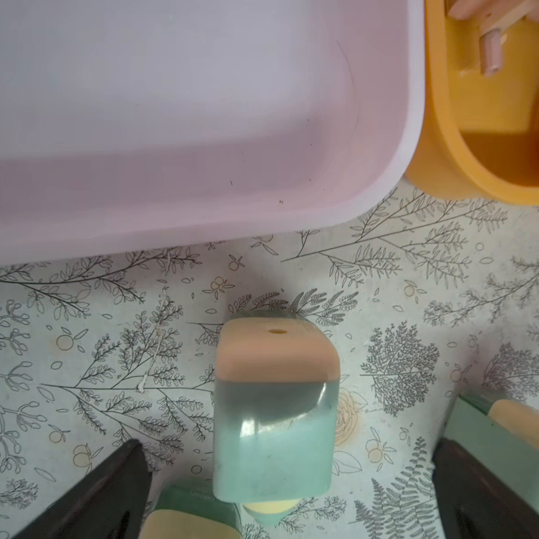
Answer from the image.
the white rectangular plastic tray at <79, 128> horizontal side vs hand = left
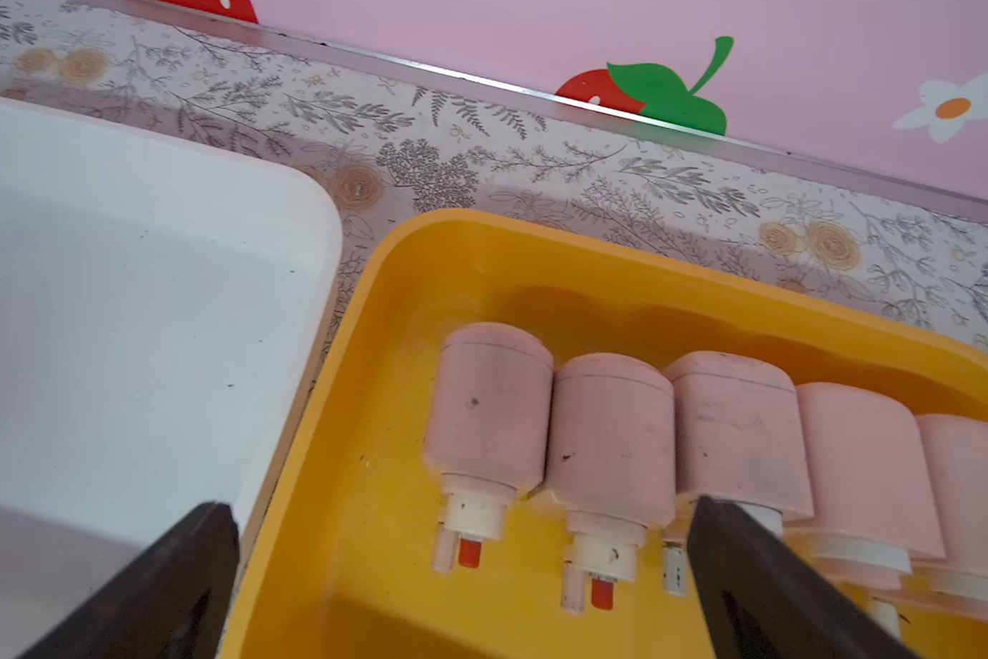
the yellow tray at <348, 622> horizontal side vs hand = left
